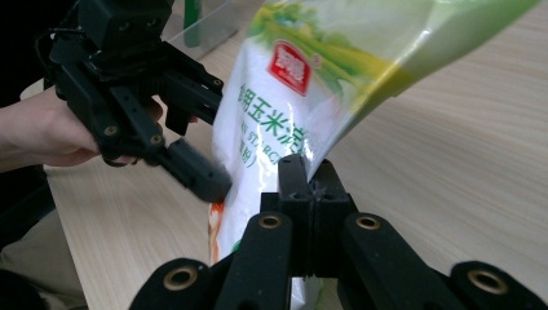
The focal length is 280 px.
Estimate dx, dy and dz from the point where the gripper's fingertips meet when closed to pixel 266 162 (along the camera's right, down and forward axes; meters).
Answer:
(-0.012, -0.005, 0.018)

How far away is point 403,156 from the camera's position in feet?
0.776

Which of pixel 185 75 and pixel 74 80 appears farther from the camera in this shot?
pixel 185 75

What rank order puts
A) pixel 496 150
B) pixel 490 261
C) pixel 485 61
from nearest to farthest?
pixel 490 261
pixel 496 150
pixel 485 61

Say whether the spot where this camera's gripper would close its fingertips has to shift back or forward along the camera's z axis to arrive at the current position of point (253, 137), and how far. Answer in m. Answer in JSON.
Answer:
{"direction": "forward", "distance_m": 0.030}

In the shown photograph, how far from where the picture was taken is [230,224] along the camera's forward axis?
141mm

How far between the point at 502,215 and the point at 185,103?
0.234 metres

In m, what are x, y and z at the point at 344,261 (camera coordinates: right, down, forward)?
(0.018, 0.027, 0.072)

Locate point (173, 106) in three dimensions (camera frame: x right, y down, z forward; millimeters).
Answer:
(-76, -38, 215)

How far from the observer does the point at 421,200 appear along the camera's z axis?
0.691ft

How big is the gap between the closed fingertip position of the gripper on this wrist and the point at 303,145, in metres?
0.013

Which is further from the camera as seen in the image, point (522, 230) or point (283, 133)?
point (522, 230)

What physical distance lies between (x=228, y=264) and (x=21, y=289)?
1.392 feet

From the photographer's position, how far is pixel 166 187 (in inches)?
11.33

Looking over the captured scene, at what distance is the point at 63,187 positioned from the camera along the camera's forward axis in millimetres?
328

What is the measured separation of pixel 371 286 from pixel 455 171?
0.203 meters

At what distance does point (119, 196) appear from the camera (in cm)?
29.7

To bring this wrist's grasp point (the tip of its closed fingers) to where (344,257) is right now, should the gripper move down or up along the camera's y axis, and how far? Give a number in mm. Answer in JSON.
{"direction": "down", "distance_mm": 18}

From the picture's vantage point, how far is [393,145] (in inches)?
9.68

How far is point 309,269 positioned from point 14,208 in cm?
145.9

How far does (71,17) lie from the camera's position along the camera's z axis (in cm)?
16.2

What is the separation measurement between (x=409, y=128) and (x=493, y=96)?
79 millimetres

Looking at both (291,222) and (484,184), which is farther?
(484,184)

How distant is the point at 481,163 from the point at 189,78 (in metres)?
0.232

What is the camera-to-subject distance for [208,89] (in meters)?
0.204

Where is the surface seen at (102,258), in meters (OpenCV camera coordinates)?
(-0.156, 0.094, 0.255)

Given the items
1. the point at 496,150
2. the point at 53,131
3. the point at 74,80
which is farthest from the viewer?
the point at 496,150
